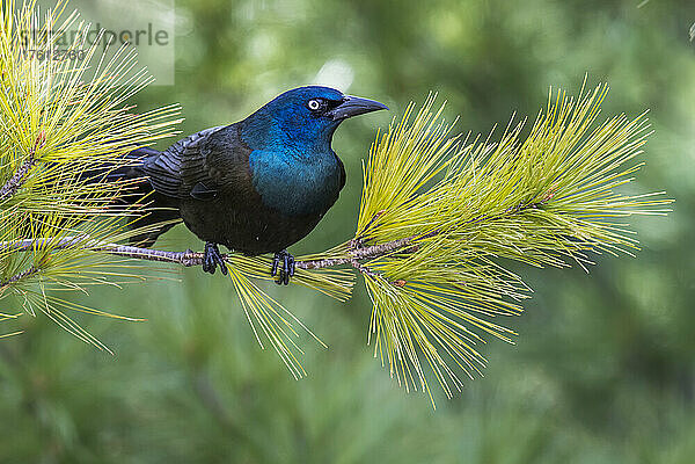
Operator: Tell me how far into the scene the bird @ (251,176) sits, measured from the camera. [cm]
Robot: 85 centimetres.
